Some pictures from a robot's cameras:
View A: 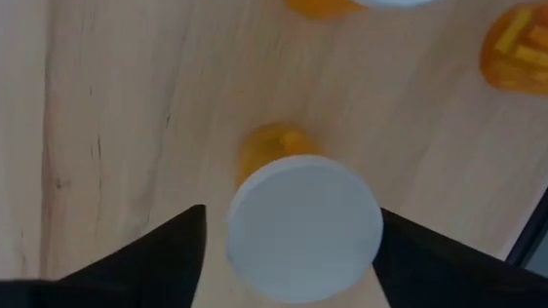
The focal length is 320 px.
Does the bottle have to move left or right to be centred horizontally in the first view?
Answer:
left
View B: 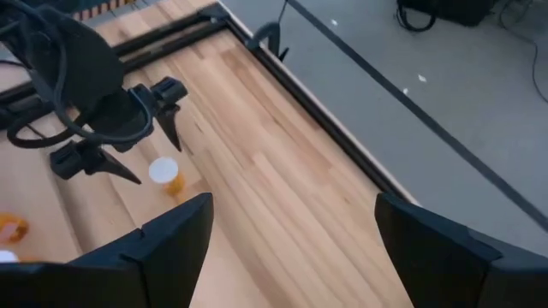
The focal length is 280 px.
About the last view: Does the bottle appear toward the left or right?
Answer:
left
